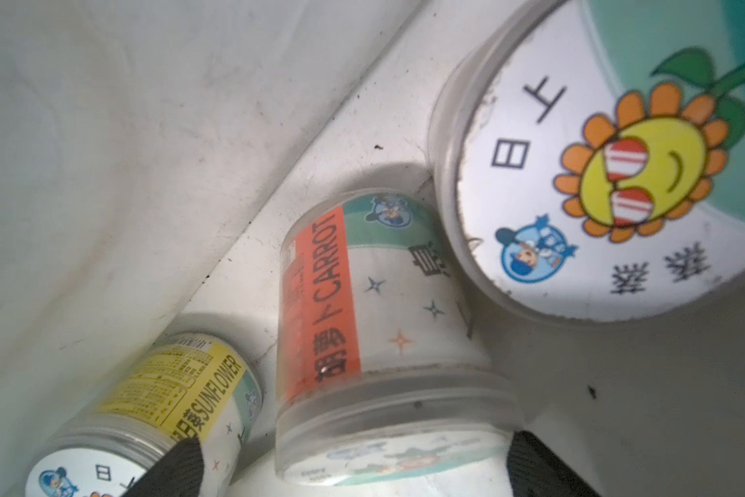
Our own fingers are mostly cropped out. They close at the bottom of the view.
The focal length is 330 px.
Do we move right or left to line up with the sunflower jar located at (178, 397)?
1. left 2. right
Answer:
1
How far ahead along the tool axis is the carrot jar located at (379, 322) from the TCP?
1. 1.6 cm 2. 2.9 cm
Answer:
1
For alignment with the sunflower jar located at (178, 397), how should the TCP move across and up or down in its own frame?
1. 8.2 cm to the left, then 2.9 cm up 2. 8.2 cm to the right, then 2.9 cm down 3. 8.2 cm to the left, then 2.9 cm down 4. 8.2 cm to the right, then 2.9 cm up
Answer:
3
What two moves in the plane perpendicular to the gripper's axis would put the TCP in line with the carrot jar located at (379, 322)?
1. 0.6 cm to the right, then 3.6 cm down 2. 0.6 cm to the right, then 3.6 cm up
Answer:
2
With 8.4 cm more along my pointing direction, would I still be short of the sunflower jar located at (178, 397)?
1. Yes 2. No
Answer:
2
